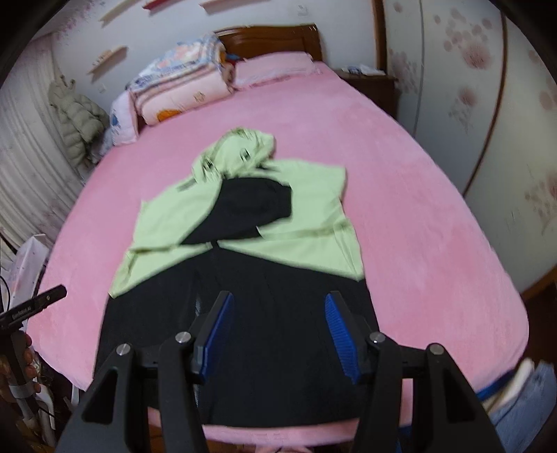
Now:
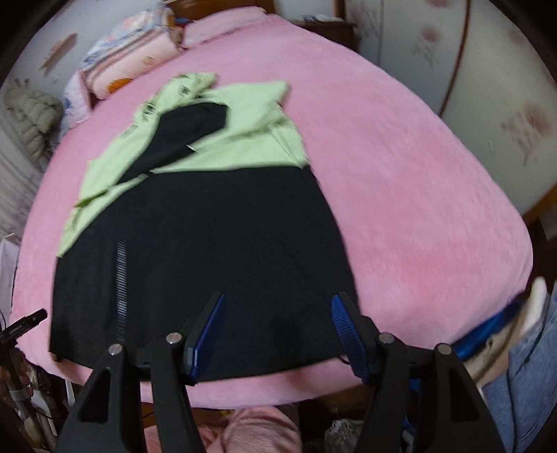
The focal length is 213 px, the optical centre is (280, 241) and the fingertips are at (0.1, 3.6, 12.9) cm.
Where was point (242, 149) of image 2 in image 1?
[308, 247]
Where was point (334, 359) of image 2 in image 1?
[351, 420]
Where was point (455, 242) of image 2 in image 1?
[459, 341]
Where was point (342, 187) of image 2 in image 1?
[386, 298]
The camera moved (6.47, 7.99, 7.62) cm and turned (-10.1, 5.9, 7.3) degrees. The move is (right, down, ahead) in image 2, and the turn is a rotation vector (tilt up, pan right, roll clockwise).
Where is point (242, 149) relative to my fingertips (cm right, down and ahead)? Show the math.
Match in image 1: (308, 247)
Lens distortion: too large to triangulate
Depth ≈ 30.3 cm
Right of the camera ≈ -5.8 cm
Down from the camera ≈ -14.1 cm
Offset = (right, down, depth) - fingertips = (-5.8, -14.1, 30.3) - (0.1, 3.6, 12.9) = (-5.9, -17.7, 17.4) cm
Is that point where the fingertips would close? no
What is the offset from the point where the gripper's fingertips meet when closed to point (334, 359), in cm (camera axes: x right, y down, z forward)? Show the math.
Match in image 1: (351, 420)
Lens distortion: too large to triangulate
Depth ≈ 17.0 cm
Right of the camera ≈ 5.0 cm
Down from the camera ≈ 10.9 cm
Offset = (right, down, depth) - fingertips = (5.0, 10.9, 17.0) - (0.1, 3.6, 12.9) = (4.9, 7.3, 4.1) cm
Is that point where the fingertips would close? no
